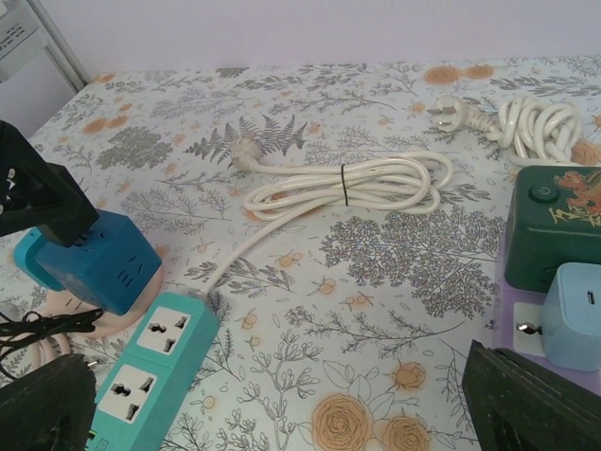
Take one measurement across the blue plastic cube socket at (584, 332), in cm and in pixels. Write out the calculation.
Physical size: about 5.6 cm
Edges: (580, 369), (592, 265)
Size in the image = sqrt((592 - 580)^2 + (369 - 265)^2) = 105 px
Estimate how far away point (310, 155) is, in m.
0.44
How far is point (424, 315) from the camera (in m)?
0.29
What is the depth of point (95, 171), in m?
0.54
